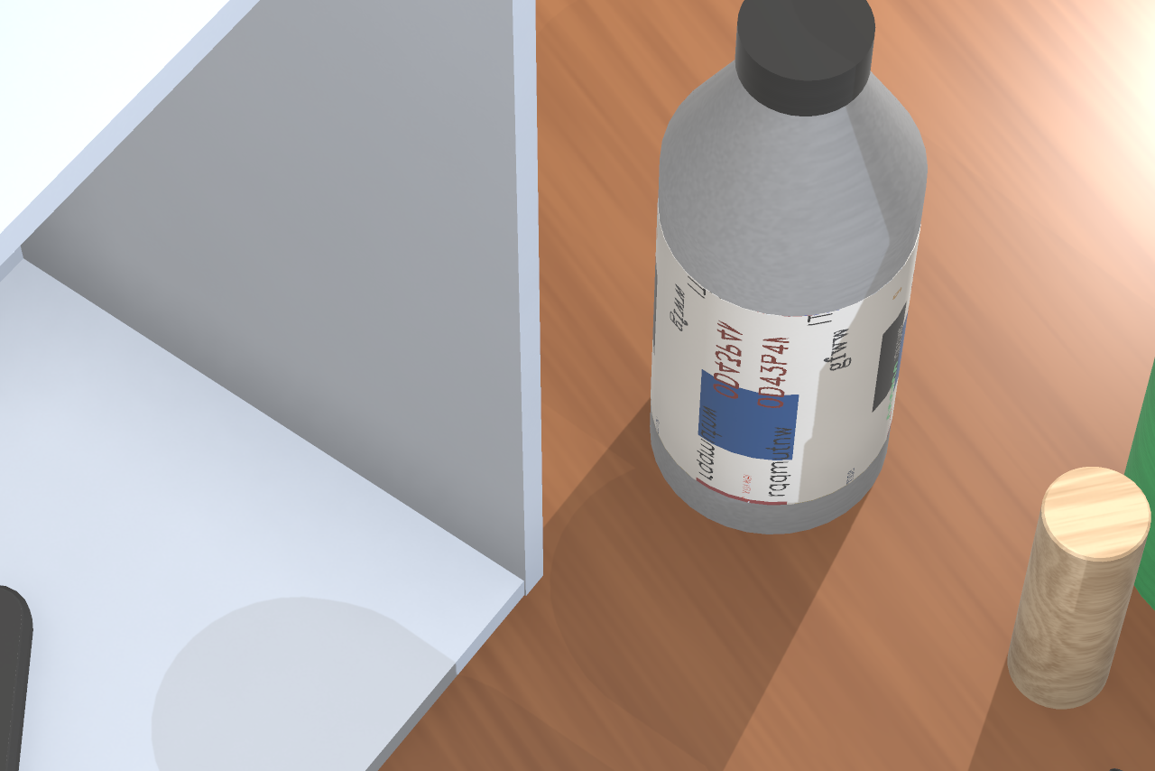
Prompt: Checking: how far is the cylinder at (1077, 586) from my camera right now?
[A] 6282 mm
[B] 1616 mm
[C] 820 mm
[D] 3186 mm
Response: C

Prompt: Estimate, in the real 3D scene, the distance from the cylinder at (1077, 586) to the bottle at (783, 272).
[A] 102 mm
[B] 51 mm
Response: A

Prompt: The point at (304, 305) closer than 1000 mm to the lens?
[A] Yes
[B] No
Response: A

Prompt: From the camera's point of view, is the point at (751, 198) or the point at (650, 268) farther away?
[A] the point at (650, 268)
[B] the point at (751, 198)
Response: A

